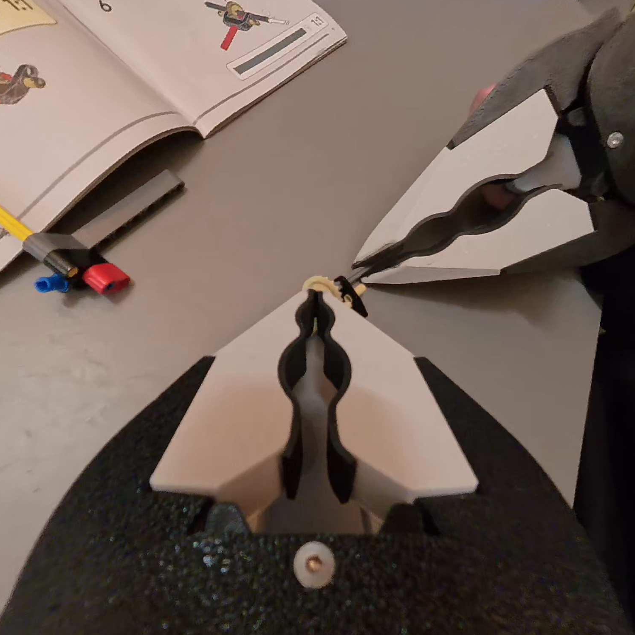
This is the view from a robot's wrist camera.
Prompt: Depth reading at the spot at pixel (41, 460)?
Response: About 0.109 meters

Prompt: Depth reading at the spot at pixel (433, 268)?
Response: About 0.162 meters

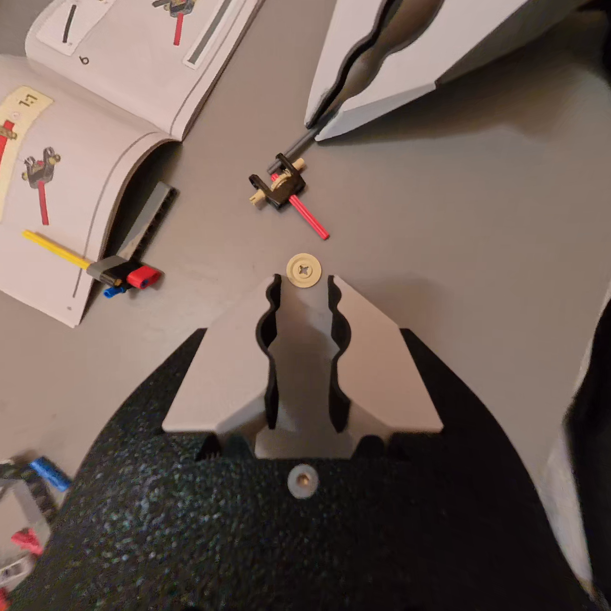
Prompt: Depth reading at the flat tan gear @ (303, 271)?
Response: About 0.155 meters

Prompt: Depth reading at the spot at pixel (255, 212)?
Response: About 0.156 meters

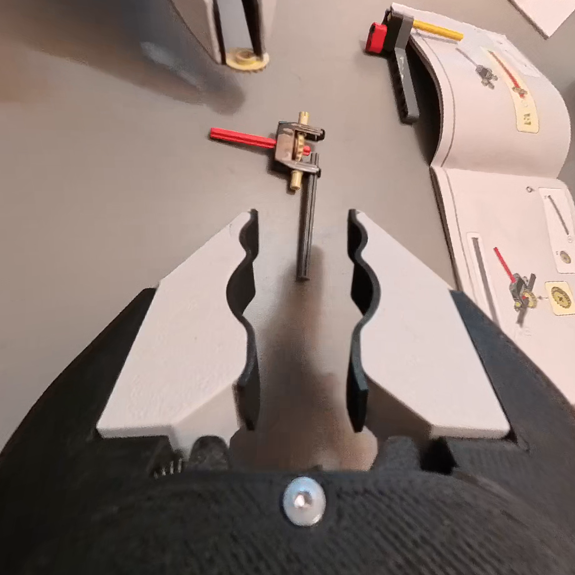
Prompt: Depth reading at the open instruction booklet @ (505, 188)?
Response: About 0.211 meters

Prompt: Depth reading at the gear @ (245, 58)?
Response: About 0.152 meters

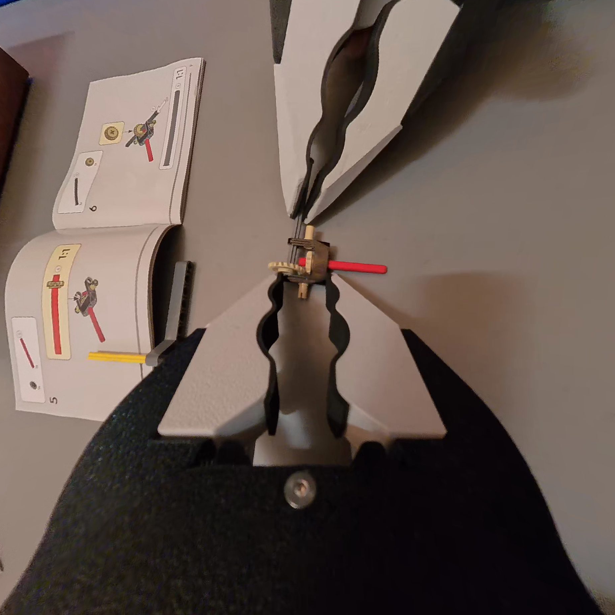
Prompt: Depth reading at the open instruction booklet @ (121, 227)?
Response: About 0.181 meters

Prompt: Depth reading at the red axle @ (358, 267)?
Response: About 0.147 meters

